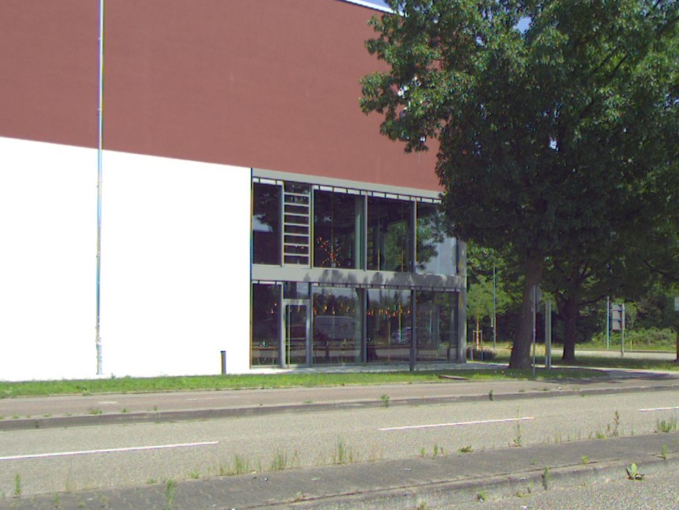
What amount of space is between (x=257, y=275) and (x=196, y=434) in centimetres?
1691

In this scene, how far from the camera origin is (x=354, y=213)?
111 feet

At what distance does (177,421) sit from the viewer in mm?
11796

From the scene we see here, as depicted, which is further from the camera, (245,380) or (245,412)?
(245,380)

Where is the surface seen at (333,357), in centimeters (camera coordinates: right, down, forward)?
(-21, 395, 2804)

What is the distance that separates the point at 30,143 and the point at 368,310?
17541 millimetres

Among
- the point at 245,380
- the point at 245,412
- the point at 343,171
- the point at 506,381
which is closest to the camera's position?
the point at 245,412

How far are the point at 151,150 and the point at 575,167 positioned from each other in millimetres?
14273

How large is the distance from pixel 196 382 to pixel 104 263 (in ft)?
29.3

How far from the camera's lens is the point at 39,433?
10.5 meters

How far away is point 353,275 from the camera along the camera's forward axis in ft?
93.1

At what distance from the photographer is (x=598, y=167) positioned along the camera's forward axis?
2309 centimetres

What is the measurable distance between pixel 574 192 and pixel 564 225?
236 centimetres

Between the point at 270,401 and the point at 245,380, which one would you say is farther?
the point at 245,380

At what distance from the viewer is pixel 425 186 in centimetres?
3029

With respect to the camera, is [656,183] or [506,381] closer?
[506,381]

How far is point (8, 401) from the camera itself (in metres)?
13.3

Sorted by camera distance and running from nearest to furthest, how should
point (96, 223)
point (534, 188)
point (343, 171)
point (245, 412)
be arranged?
point (245, 412) < point (534, 188) < point (96, 223) < point (343, 171)

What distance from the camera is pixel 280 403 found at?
14.2 meters

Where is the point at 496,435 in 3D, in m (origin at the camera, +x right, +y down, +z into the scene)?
(2.08, 2.29, 9.08)

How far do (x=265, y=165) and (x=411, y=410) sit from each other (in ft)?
51.7

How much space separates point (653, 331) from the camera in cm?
7774

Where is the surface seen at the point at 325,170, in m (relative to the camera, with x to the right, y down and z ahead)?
(-0.51, -3.16, 28.26)
